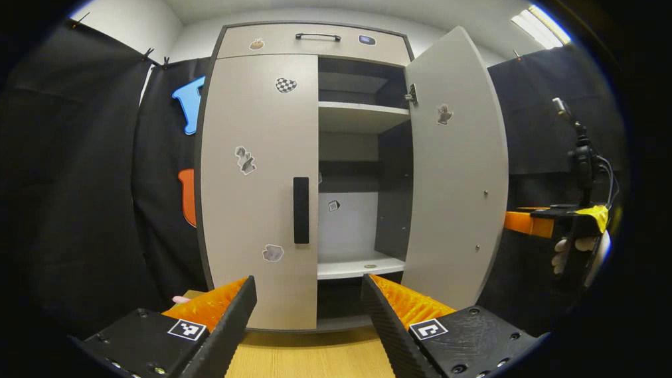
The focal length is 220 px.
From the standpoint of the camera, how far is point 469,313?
0.226 feet

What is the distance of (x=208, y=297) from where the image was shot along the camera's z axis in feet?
0.30

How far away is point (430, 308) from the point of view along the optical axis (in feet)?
0.29

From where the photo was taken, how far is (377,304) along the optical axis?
0.11 meters

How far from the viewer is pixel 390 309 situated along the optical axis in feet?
0.31

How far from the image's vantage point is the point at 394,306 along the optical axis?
0.323ft

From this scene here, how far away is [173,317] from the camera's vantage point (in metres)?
0.06

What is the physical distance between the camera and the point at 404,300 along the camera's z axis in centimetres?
10.2

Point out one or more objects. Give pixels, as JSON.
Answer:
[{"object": "vertical black handle", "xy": [301, 210]}, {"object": "grey shoe cabinet", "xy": [316, 42]}]
